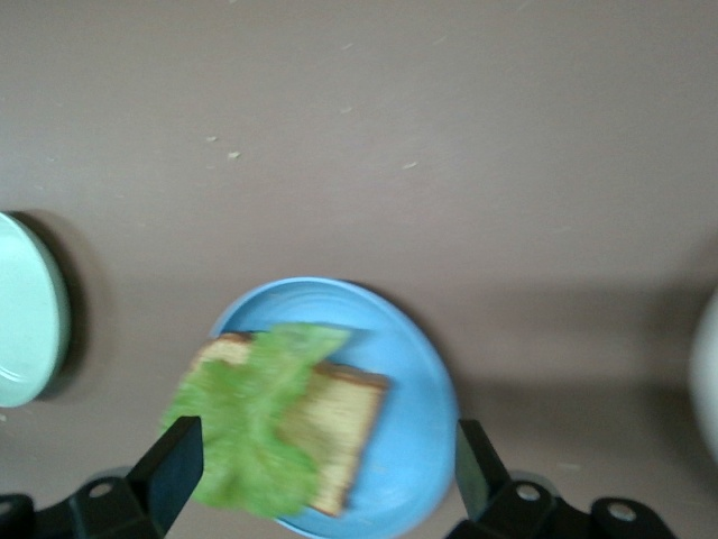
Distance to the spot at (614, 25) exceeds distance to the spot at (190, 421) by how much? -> By about 95 mm.
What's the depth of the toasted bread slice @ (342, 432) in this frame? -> The toasted bread slice @ (342, 432) sits about 290 mm away.
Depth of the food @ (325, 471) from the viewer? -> It's 293 mm away.
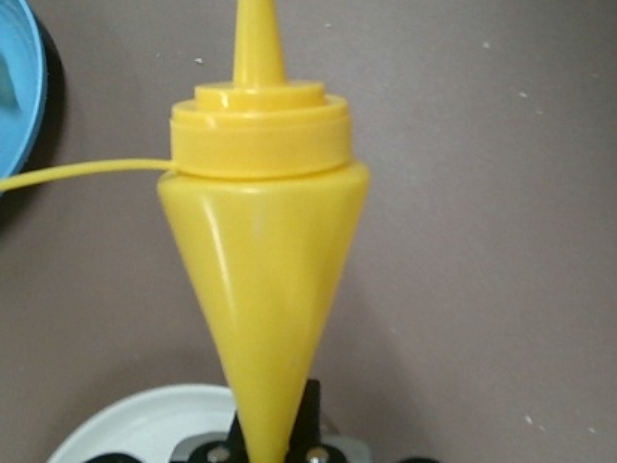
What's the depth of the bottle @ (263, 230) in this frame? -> The bottle @ (263, 230) sits about 110 mm away.
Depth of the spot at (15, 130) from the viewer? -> It's 362 mm away.
